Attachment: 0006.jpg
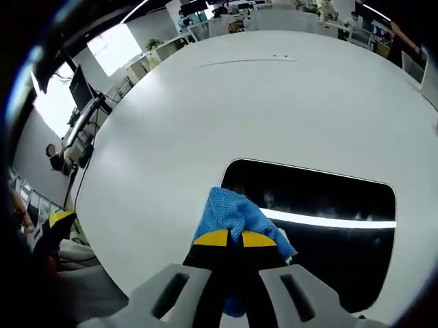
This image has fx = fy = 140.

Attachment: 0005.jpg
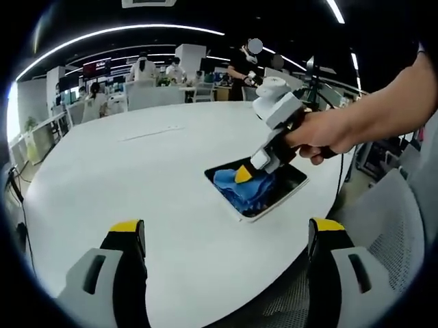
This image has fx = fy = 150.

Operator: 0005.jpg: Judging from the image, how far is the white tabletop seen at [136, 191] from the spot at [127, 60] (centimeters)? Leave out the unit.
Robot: 567.1
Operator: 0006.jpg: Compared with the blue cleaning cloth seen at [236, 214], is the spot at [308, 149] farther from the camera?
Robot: yep
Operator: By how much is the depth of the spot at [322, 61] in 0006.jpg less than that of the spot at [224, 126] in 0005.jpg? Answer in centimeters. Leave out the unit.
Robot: 41.6
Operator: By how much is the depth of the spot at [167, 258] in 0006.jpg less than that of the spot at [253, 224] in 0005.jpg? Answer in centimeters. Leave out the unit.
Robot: 9.7
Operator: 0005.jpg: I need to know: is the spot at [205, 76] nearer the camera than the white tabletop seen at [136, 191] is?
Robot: nope
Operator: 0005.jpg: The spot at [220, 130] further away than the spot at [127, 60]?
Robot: nope
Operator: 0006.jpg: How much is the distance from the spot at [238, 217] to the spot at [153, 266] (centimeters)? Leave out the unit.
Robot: 14.0
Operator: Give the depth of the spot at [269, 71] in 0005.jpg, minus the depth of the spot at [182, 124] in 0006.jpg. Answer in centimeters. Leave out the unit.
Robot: 74.8
